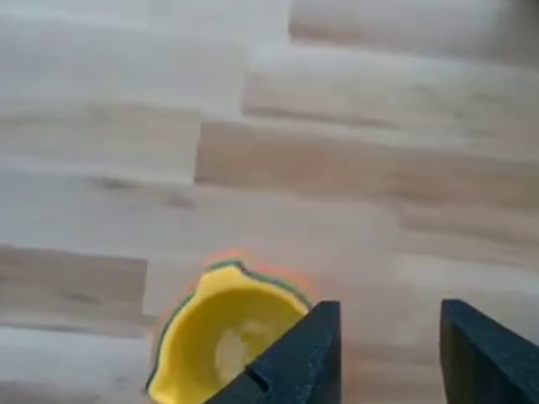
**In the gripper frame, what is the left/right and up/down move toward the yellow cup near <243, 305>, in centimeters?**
It's 5.7 cm to the left and 6.3 cm down.

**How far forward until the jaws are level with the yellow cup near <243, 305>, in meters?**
Approximately 0.122 m.

